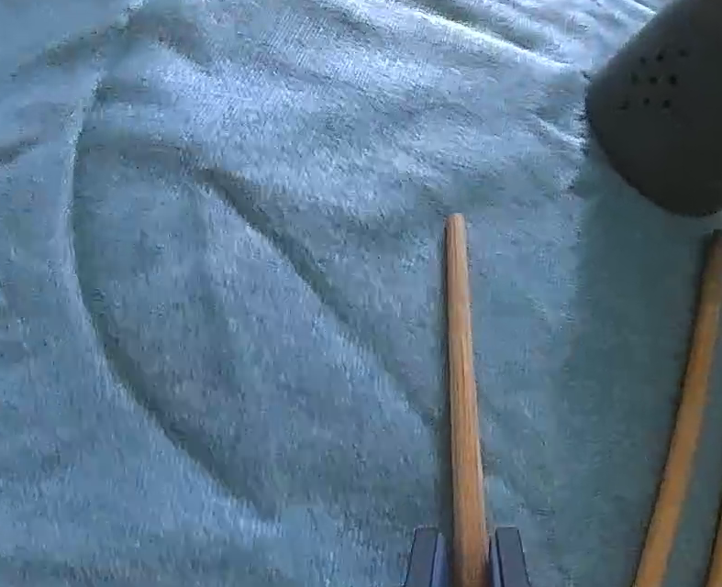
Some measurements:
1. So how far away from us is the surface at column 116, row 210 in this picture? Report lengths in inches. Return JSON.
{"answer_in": 5.5}
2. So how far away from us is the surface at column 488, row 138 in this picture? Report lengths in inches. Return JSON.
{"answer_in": 7.0}
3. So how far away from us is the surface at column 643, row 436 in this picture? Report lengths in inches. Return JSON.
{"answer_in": 5.8}
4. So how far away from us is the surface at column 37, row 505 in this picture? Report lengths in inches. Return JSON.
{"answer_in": 4.1}
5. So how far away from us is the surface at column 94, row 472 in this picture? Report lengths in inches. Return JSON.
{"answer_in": 4.4}
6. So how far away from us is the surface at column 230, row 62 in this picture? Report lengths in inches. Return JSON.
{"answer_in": 6.6}
